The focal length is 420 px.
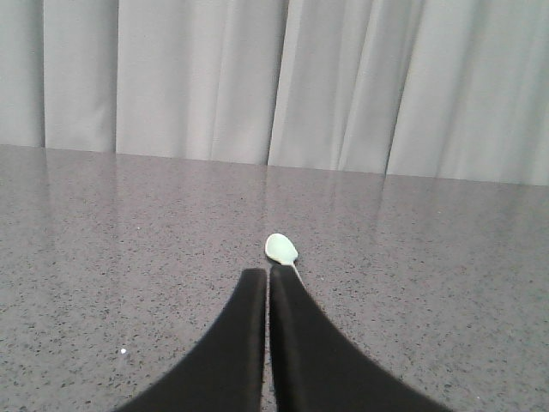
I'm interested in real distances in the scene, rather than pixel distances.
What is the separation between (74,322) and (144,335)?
53 mm

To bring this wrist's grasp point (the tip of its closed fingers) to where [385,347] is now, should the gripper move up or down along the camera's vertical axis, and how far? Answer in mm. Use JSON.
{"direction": "down", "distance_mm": 88}

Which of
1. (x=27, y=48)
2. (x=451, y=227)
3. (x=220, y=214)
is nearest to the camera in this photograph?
(x=220, y=214)

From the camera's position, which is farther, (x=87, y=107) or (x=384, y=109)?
(x=384, y=109)

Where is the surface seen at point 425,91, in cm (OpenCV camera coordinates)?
(28.4, -17.1, 75.9)

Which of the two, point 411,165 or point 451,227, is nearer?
point 451,227

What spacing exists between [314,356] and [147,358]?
23.8cm

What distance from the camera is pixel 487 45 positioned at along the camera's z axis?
768mm

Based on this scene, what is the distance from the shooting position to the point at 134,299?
0.341 metres

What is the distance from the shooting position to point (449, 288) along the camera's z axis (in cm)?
41.0

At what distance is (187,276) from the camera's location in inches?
15.01

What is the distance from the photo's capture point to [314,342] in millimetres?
79

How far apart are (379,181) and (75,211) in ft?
1.610

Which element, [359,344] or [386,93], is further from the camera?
[386,93]

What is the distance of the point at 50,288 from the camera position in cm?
34.5

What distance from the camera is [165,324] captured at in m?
0.315

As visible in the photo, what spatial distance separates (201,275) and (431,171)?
1.897ft

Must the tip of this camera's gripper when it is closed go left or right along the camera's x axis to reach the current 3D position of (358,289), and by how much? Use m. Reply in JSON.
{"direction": "right", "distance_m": 0.086}

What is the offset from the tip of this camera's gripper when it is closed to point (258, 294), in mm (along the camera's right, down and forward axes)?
(-2, -5, -22)

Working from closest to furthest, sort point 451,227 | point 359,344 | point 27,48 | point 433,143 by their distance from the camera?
point 359,344
point 451,227
point 27,48
point 433,143

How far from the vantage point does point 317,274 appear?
0.411 metres

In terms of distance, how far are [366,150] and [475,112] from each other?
0.218 meters

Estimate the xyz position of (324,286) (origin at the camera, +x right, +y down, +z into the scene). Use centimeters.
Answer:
(5.5, 9.1, 39.0)

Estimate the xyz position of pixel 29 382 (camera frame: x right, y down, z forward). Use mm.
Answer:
(-139, 115, 253)

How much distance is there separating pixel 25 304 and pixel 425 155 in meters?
0.694

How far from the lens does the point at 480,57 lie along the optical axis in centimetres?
77.5

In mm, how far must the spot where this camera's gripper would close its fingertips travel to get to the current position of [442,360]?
245
